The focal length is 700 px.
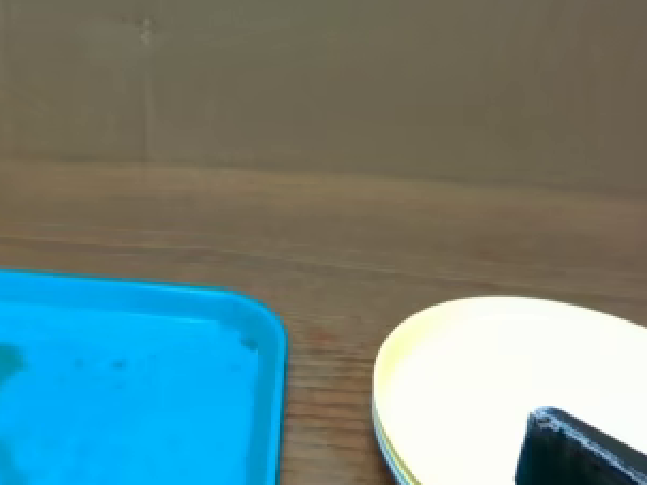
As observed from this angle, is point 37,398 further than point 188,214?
No

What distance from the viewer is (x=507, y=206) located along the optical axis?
23.88 inches

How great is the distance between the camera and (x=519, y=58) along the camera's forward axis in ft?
1.961

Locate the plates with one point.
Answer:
[575,396]

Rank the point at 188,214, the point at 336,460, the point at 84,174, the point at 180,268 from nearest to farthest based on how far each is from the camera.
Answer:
1. the point at 336,460
2. the point at 180,268
3. the point at 188,214
4. the point at 84,174

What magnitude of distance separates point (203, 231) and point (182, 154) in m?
0.138

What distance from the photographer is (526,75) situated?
604mm

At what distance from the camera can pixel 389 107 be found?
2.024 feet

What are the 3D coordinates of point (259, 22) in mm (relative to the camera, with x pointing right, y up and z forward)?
(-55, 188, 582)

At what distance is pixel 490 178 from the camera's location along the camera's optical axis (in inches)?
25.43

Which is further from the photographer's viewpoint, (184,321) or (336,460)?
(184,321)

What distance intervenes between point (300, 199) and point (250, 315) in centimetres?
19.0

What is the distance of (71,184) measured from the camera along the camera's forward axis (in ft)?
1.898

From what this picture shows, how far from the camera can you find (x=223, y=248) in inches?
19.98

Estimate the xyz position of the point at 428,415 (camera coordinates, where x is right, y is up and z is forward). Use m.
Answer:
(0.048, -0.084, 0.363)

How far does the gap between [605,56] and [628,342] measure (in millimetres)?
284

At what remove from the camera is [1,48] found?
590 mm

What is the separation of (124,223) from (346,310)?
0.192 metres
